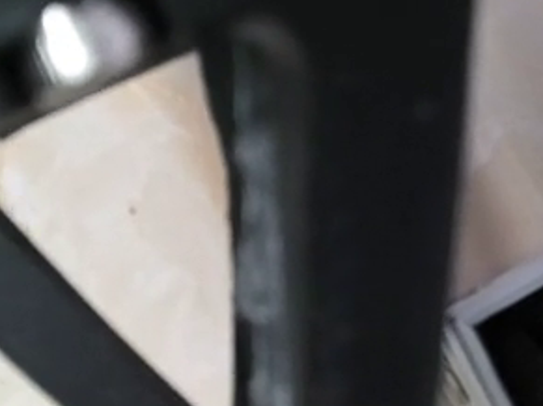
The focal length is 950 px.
Relative to the camera, the spot at pixel (163, 88) sits at a depth of 22.2 centimeters.
From the viewpoint of this photo, the spot at pixel (163, 252) is 21.5 centimeters away.
The distance from the camera to the spot at pixel (32, 334) is 11.3 centimeters.
The range from the camera to the spot at pixel (178, 304) is 21.4 centimeters.
The estimated depth of the spot at pixel (215, 352) from the camera is 21.3 centimeters.
The camera is separated from the spot at pixel (200, 395) by 21.1 centimeters.
The distance from the camera to the spot at pixel (504, 378) comes out to 18.5 centimeters.
